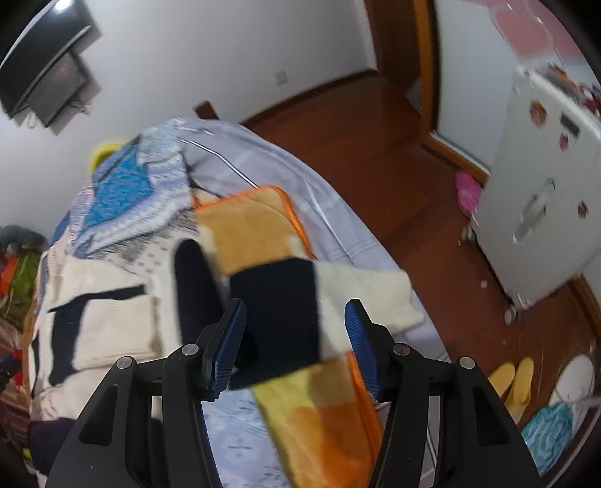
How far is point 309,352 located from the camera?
188 mm

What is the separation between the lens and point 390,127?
1092 mm

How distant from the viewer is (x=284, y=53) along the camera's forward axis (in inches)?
45.99

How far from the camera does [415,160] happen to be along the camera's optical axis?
3.041ft

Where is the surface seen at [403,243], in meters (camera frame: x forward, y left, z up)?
(0.759, -0.389, 0.020)

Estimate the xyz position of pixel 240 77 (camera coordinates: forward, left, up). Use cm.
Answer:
(117.3, 34.5, 111.2)

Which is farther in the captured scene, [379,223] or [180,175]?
[379,223]

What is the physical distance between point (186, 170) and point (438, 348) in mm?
517

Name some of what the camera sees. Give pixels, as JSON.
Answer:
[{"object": "white cabinet", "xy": [544, 210]}]

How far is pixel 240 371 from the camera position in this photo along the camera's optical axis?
0.195 meters

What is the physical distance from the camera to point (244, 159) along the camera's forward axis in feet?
1.236

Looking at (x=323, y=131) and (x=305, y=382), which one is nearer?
(x=305, y=382)

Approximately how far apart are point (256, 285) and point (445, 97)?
1.001 m

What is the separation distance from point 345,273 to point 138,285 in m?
0.264

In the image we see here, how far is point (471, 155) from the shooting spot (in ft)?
2.365

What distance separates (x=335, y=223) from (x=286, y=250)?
8.1cm

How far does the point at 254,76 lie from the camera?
121.2 cm

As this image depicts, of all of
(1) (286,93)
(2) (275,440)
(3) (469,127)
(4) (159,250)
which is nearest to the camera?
(2) (275,440)
